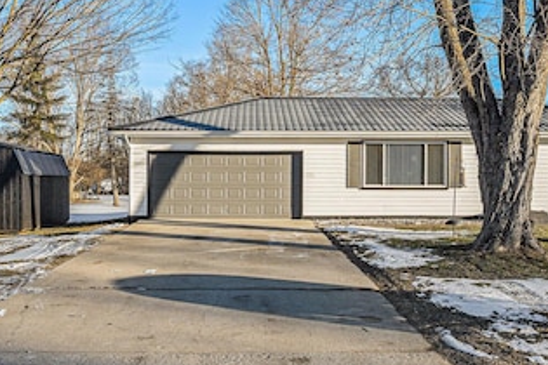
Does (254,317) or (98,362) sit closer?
(98,362)

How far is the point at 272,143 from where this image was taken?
14920 mm

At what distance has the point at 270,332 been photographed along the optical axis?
4608 millimetres

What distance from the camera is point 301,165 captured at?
14862 mm

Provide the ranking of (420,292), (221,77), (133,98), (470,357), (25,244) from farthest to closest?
(133,98), (221,77), (25,244), (420,292), (470,357)

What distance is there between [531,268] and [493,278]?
825 mm

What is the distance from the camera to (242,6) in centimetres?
2983

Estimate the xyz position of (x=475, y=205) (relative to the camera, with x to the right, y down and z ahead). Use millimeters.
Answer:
(5315, 625, 14181)

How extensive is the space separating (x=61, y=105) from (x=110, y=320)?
3067 cm

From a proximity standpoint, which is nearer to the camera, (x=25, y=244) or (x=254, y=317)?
(x=254, y=317)

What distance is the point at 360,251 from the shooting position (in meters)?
9.05

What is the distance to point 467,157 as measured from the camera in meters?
14.2

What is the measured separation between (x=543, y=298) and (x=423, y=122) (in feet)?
32.9

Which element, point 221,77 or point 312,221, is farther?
point 221,77

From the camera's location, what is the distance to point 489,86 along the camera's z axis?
7525 mm

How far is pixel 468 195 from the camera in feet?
46.7

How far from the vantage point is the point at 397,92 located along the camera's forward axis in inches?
375

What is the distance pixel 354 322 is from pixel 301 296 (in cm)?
115

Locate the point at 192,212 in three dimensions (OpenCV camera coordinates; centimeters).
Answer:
(-200, 77, 1516)

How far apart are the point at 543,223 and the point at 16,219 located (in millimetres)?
12565

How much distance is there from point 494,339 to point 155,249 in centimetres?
662

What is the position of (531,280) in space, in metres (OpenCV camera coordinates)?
(2.99, 1.15, 6.17)

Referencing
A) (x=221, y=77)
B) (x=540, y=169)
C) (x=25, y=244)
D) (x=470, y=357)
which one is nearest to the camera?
(x=470, y=357)
